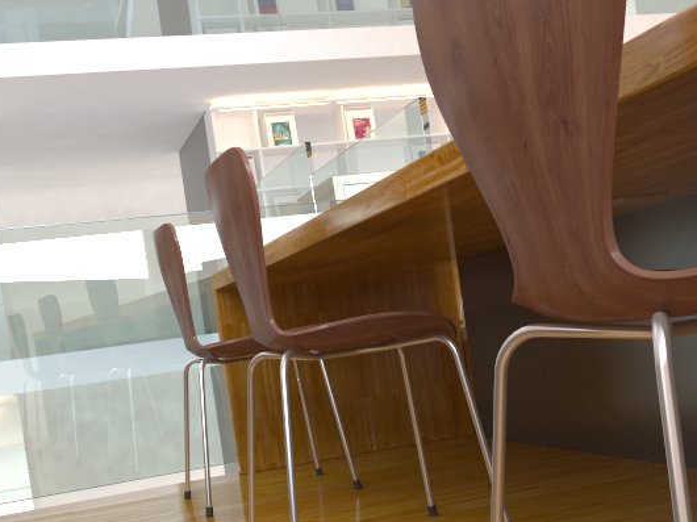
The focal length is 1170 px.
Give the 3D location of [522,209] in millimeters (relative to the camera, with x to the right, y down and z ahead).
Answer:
(145, -43, 967)

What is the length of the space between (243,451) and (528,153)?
8.88 ft

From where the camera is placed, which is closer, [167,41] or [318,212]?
[318,212]

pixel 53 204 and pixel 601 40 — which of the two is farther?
pixel 53 204

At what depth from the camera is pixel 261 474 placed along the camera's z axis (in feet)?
11.3

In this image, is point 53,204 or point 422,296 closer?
point 422,296

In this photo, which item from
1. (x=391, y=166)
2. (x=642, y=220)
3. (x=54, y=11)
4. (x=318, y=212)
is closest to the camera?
(x=642, y=220)

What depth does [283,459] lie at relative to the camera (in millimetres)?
3538

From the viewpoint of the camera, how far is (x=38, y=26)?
26.9ft

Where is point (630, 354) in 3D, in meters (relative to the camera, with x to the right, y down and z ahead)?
(0.64, 0.21, 2.58)

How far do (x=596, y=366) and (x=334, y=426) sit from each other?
1083 millimetres

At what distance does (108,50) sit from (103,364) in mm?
5095

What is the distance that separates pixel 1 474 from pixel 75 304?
1.71 feet

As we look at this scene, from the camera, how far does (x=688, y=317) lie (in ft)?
7.65

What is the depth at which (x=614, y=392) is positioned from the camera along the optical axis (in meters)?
2.67

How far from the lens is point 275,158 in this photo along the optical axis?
12828 millimetres

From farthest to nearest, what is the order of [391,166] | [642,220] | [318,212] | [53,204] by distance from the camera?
[53,204] > [391,166] > [318,212] > [642,220]

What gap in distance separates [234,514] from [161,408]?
2.91 feet

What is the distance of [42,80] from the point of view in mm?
8212

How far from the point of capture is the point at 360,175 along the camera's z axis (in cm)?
463

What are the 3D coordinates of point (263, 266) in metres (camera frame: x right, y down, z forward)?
(-0.13, 0.01, 1.88)

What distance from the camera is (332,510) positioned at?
2.52 m

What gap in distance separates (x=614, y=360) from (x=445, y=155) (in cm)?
129
